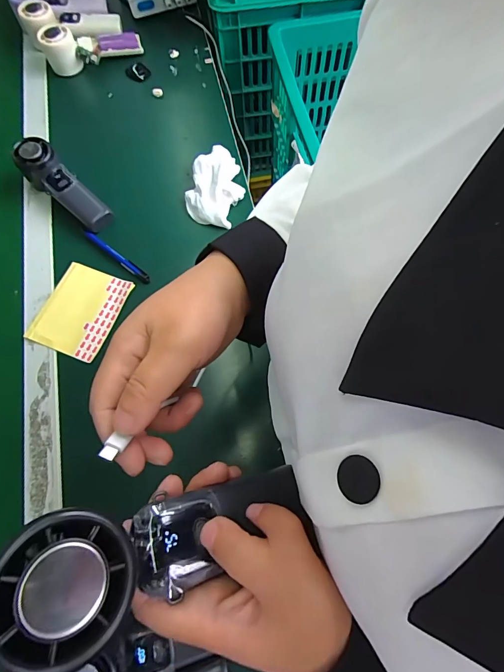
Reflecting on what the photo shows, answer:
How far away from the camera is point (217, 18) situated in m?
0.610

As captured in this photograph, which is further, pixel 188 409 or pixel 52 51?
pixel 52 51

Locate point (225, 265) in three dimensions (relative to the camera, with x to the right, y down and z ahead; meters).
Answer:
(-0.017, -0.045, 0.229)

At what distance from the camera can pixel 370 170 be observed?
6.29 inches

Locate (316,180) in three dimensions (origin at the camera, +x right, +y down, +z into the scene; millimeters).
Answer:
(31, -75, 172)

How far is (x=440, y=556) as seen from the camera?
12.5 cm

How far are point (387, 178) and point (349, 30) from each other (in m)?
0.647

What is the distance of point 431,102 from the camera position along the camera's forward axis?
14.4 cm

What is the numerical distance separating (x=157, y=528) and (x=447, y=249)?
179 mm

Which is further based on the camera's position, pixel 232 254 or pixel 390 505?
pixel 232 254

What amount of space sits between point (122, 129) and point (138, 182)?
0.366ft

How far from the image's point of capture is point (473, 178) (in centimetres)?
12.7

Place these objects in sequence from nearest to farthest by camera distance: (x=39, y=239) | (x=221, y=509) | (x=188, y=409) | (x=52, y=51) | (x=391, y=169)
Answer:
(x=391, y=169), (x=221, y=509), (x=188, y=409), (x=39, y=239), (x=52, y=51)

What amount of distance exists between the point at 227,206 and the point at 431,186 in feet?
1.381

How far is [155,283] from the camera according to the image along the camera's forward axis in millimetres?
501

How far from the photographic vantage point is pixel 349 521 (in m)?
0.152

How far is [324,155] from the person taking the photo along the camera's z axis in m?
0.173

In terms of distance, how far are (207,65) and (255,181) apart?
0.357 meters

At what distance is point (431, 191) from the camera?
0.142 m

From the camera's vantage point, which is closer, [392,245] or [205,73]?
[392,245]

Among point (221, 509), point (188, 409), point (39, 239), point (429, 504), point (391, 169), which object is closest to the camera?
point (429, 504)

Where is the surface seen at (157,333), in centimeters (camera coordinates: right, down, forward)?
(-5.0, -0.1, 19.2)

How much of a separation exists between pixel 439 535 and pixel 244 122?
2.923ft
